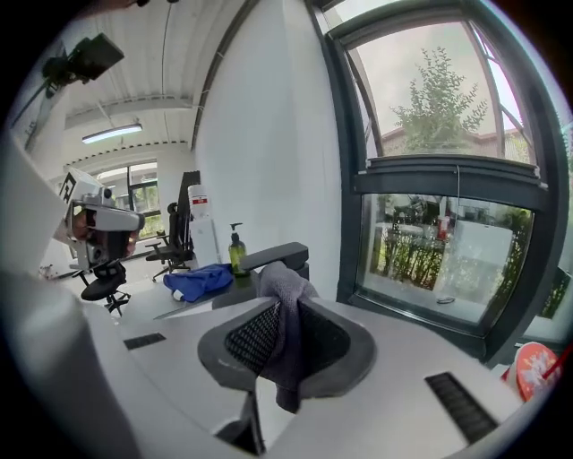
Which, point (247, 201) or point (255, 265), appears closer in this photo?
point (255, 265)

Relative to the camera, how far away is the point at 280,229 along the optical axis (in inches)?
19.00

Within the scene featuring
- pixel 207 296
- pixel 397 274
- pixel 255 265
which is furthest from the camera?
pixel 397 274

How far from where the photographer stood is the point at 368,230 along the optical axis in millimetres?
606

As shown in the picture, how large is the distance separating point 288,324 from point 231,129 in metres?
1.004

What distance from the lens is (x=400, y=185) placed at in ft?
1.216

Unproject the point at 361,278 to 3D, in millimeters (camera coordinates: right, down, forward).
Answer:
(399, 262, 680)

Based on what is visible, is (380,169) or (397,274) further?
(397,274)

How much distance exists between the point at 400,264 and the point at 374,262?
0.132 m

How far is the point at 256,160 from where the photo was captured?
1.728 ft

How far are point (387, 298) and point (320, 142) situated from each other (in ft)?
2.648

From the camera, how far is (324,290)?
1.744 feet

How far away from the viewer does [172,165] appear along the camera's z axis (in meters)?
2.684

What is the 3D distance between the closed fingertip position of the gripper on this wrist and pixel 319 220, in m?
0.356

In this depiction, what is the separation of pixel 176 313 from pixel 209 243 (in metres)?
1.597

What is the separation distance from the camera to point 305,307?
91mm

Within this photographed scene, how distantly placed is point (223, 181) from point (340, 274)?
1.006m

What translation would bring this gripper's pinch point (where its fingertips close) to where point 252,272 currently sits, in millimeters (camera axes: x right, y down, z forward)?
(-135, 101, 383)

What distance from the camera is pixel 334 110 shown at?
40.4cm

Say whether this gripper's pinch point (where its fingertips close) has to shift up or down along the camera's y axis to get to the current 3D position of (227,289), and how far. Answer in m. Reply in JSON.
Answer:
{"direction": "down", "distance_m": 0.130}

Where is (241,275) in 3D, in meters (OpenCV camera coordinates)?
(-0.171, 0.157, 0.451)

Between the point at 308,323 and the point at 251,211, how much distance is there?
2.033 ft

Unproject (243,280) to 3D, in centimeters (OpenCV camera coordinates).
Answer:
(-15.7, 16.8, 43.9)

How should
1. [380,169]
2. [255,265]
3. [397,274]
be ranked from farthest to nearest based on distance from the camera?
1. [397,274]
2. [380,169]
3. [255,265]

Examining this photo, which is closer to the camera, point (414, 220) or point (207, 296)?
point (207, 296)

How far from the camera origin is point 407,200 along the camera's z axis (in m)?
0.438

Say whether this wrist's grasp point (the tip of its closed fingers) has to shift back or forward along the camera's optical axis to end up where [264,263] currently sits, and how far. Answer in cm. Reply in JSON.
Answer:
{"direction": "forward", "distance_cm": 5.9}
